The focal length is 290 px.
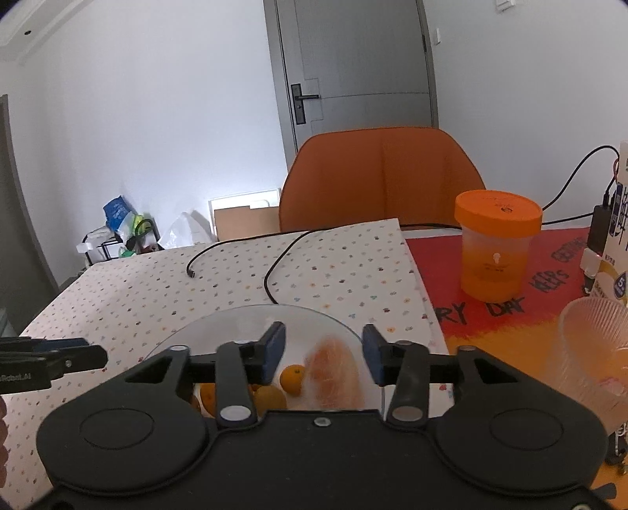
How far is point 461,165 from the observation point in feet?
1.915

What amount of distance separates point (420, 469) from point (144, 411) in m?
0.058

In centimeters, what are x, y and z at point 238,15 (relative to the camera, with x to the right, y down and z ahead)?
(-48.1, -138.9, 118.9)

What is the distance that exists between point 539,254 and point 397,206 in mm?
370

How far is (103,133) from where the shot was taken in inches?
58.66

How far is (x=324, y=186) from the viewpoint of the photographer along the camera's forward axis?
64.7cm

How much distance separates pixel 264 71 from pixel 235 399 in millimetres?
1720

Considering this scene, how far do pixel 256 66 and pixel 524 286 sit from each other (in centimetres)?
165.2

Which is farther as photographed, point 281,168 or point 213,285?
point 281,168

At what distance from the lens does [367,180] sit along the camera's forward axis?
665mm

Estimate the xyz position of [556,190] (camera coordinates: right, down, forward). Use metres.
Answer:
(0.664, -0.193, 0.619)

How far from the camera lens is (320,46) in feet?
4.210

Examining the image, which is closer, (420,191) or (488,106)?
(420,191)

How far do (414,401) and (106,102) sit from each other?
2.289 meters

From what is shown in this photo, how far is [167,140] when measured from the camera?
1.547 m

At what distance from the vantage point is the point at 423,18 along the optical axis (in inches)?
44.95

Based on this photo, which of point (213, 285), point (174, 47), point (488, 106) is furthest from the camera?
point (174, 47)

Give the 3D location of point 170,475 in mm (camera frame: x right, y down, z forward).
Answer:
(-26, 37, 34)

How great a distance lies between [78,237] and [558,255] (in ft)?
9.496

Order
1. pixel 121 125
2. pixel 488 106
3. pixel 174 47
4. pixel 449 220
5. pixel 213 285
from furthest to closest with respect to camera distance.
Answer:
pixel 121 125 → pixel 174 47 → pixel 488 106 → pixel 449 220 → pixel 213 285

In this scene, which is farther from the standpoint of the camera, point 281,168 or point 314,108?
point 281,168

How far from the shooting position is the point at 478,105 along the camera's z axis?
0.963 m

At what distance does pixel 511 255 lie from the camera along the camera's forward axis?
256 mm
